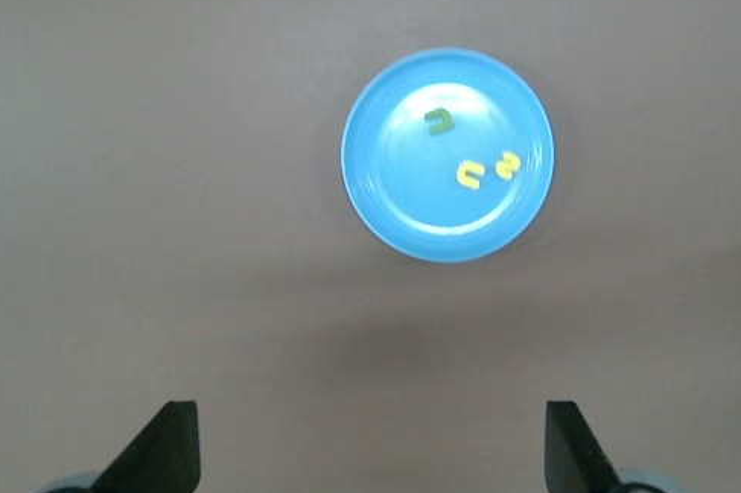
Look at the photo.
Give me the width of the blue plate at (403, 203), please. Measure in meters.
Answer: 0.199 m wide.
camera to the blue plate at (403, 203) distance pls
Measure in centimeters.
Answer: Estimated at 56.8 cm.
